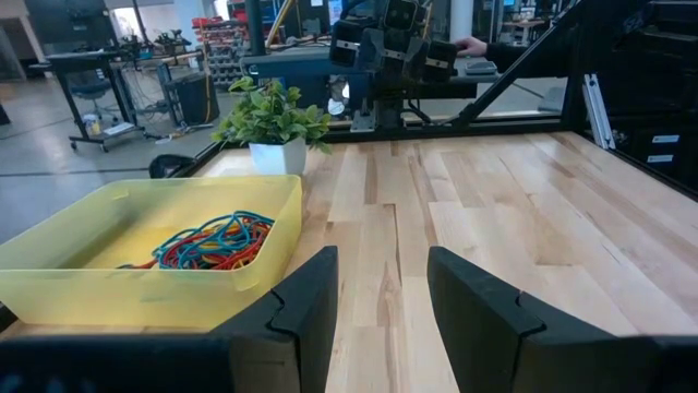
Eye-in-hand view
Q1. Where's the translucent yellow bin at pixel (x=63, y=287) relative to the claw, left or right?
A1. It's left for the translucent yellow bin at pixel (x=63, y=287).

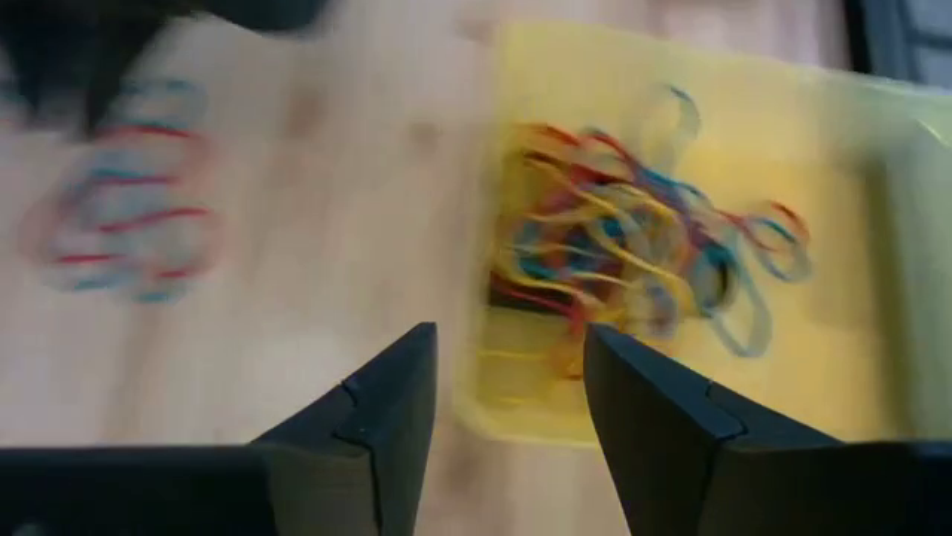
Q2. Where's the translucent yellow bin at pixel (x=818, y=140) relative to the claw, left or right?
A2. It's right for the translucent yellow bin at pixel (x=818, y=140).

